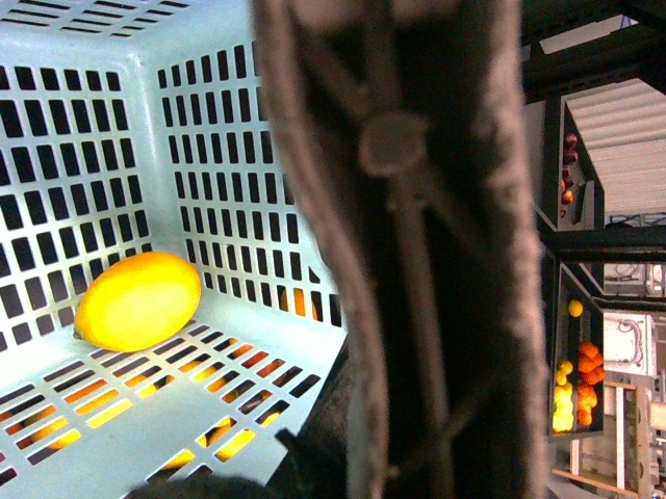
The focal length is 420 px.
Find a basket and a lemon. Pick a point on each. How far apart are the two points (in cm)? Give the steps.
Basket: at (137, 150), depth ≈ 30.9 cm
Lemon: at (144, 298), depth ≈ 28.7 cm
Difference in the image plane ≈ 11.0 cm
Depth difference = 30.9 - 28.7 = 2.2 cm
Straight-line distance = √(difference in the image plane² + depth difference²) = √(11.0² + 2.2²) = 11.2 cm
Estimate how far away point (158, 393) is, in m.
0.26
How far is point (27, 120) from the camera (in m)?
0.25
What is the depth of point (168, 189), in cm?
32.7
